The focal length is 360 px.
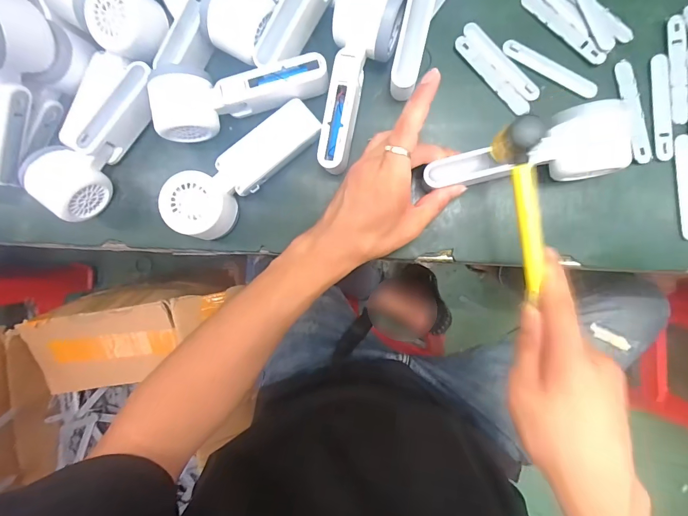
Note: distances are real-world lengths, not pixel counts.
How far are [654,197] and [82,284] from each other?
1.246 metres

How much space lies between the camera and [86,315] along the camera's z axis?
601mm

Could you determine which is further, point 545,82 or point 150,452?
point 545,82

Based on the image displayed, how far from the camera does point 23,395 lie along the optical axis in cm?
65.1

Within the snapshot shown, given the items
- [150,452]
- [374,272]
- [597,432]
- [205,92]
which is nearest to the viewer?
[597,432]

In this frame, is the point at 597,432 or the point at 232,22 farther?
the point at 232,22

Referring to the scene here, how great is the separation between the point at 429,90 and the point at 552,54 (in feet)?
0.531

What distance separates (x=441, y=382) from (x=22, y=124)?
21.87 inches

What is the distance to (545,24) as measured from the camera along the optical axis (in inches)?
13.34

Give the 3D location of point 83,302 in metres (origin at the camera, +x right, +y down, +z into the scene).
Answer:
(-0.442, 0.076, 0.614)

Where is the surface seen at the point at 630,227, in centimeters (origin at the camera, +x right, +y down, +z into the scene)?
(26.8, -2.9, 33.8)

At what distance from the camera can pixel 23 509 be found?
0.792ft

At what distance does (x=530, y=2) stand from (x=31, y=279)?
1.119m

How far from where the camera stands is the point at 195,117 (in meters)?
0.337

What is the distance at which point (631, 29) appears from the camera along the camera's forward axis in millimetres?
331

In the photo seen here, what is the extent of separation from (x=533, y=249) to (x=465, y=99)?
173mm

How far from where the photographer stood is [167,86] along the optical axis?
32.8 cm

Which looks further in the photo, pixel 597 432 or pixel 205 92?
pixel 205 92

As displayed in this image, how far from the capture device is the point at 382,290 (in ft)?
2.789

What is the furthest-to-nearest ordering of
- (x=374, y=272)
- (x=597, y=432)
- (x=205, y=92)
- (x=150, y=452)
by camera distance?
1. (x=374, y=272)
2. (x=205, y=92)
3. (x=150, y=452)
4. (x=597, y=432)

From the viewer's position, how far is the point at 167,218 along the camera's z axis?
0.324 meters

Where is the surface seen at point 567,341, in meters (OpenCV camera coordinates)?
(0.153, 0.057, 0.248)

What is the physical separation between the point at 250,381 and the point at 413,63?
1.038 ft
